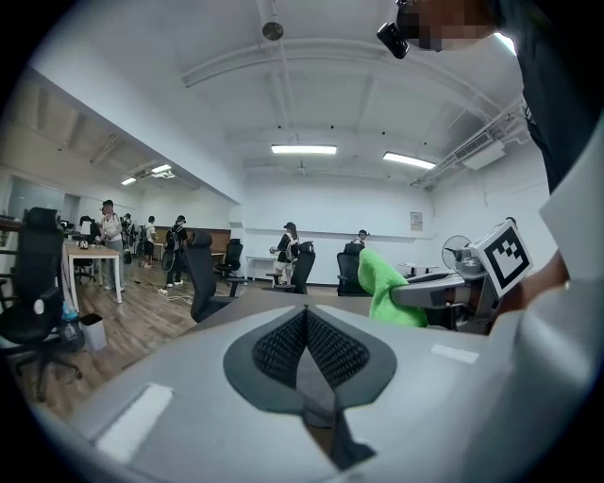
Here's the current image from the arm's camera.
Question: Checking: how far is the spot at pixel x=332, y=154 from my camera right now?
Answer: I'd say 301.2 centimeters.

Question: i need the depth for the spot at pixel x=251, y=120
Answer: Estimated at 218.3 centimeters.

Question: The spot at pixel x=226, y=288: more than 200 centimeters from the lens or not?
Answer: yes

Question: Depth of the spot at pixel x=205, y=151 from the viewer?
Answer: Roughly 200.7 centimeters from the viewpoint.

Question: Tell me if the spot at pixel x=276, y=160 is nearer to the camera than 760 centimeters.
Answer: yes

